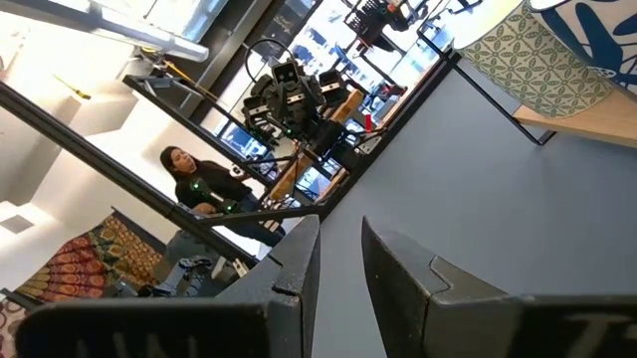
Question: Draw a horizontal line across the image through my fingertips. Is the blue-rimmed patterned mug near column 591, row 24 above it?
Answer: Yes.

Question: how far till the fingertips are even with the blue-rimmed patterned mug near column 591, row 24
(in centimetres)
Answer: Something like 9.1 cm.

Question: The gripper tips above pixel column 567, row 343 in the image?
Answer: Yes.

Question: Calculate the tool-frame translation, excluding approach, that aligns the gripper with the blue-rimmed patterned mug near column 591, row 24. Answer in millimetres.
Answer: The gripper should go 134 mm to the right and 73 mm up.

